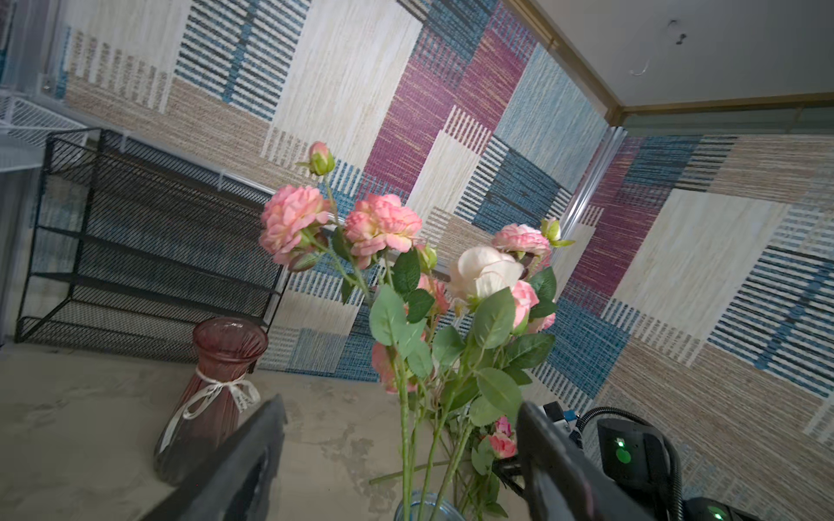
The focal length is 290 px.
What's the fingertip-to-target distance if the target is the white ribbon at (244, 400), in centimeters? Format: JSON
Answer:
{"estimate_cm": 42.0}
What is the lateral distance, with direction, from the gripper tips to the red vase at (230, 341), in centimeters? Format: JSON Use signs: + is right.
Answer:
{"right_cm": -25.9}
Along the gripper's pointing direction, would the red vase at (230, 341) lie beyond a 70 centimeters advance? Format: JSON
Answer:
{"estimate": false}
